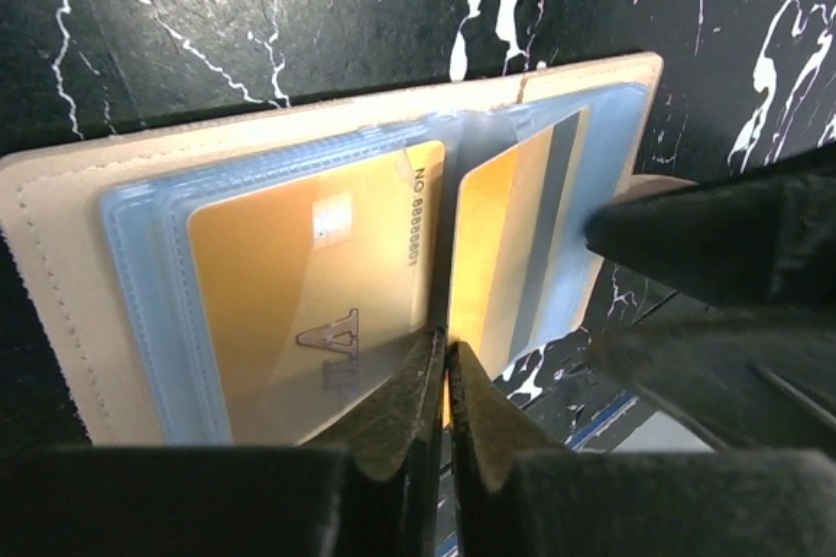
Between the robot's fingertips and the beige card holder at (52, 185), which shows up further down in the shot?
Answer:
the robot's fingertips
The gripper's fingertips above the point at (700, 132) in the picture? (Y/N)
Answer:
N
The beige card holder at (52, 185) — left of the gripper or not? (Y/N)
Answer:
Y
